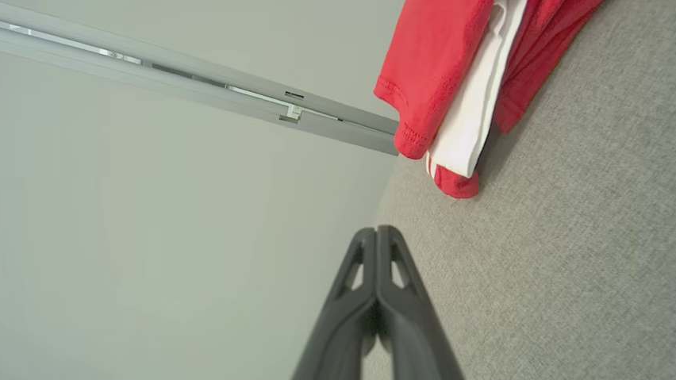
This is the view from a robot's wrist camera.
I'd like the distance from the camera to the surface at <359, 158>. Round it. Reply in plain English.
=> The distance between the lens and the surface at <359, 158> is 0.79 m.
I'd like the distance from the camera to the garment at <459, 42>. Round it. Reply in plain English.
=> The distance between the lens and the garment at <459, 42> is 0.21 m.
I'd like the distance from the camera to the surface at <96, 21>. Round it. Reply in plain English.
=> The distance between the lens and the surface at <96, 21> is 0.64 m.
